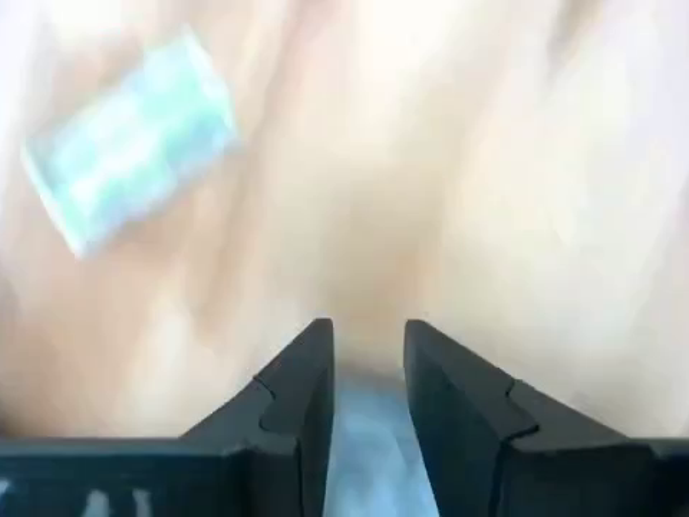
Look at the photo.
Q1. Which is closest to the camera between the spot at (454, 402) and the spot at (207, 203)? Use a full sentence.
A1. From the camera's viewpoint, the closer of the spot at (454, 402) and the spot at (207, 203) is the spot at (454, 402).

Q2. I'd like the distance from the camera to the pale-green wrapper seen at (127, 137). Use meters. Use a full sentence.
A2. The range from the camera to the pale-green wrapper seen at (127, 137) is 0.191 meters.

Q3. How long would a straight line from the pale-green wrapper seen at (127, 137) to the spot at (207, 203) be, in meters? Use a full sentence.
A3. The estimated distance from the spot at (207, 203) to the pale-green wrapper seen at (127, 137) is 0.043 meters.

Q4. Say the depth of the spot at (135, 174). Use meters. Use a full sentence.
A4. As far as I can tell, the spot at (135, 174) is 0.193 meters from the camera.

Q5. Now find how far the spot at (454, 402) is from the spot at (135, 174). Use meters. Use a full sentence.
A5. The vector from the spot at (135, 174) to the spot at (454, 402) has a length of 0.169 meters.

Q6. how far away is the spot at (381, 56) from the camera in this shot
Use meters. Use a full sentence.
A6. The z-distance from the camera to the spot at (381, 56) is 0.186 meters.

Q7. Tell me how far it is between the spot at (665, 250) and the spot at (381, 56). Use meters. Use a full sentence.
A7. Taking depth into account, the spot at (665, 250) and the spot at (381, 56) are 0.141 meters apart.

Q8. What's the z-distance of the spot at (157, 252) from the camera, in meters? Use a full sentence.
A8. The distance between the lens and the spot at (157, 252) is 0.197 meters.

